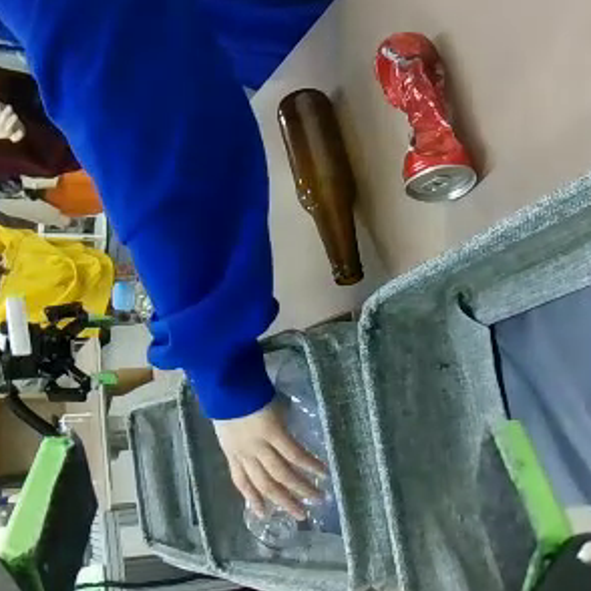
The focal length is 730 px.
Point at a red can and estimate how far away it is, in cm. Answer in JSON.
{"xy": [425, 121], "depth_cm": 50.3}
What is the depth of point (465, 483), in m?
0.477
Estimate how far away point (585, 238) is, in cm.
39.1
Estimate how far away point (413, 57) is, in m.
0.519
